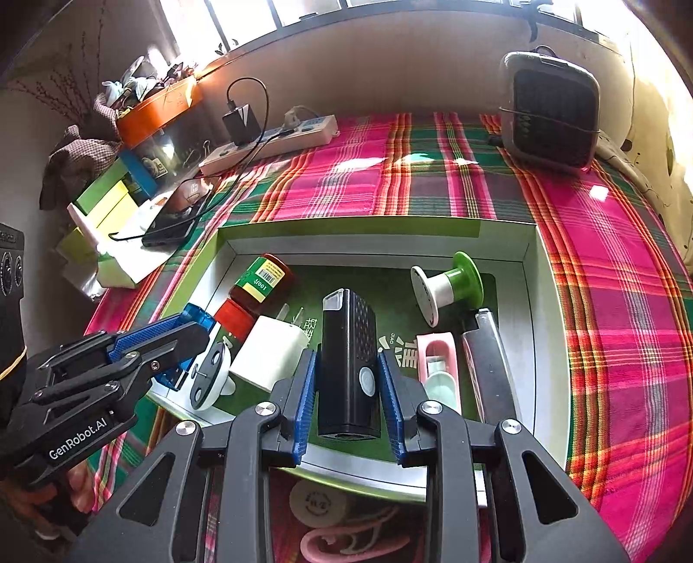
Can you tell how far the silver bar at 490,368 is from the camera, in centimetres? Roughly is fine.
11
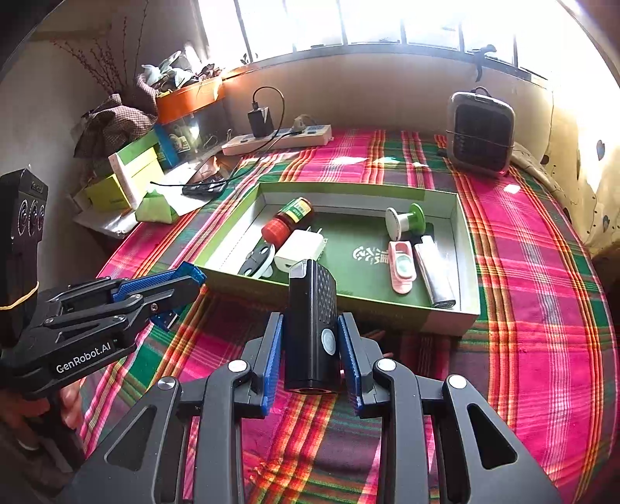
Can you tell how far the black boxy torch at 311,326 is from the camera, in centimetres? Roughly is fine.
10
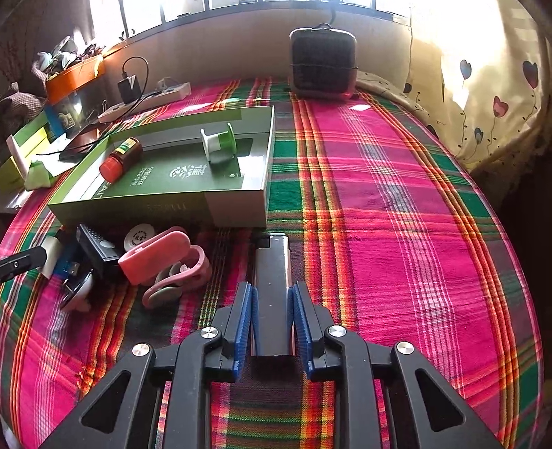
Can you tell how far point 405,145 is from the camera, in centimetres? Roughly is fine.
24
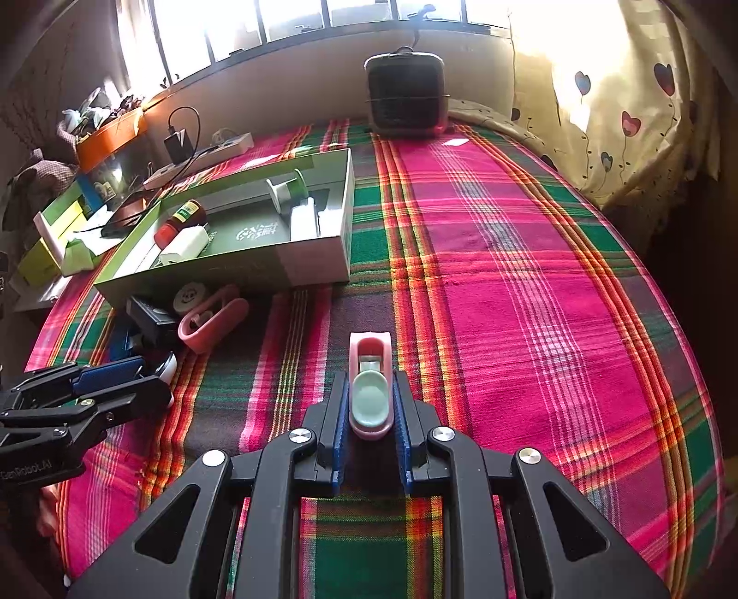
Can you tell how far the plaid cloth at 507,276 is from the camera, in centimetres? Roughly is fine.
16
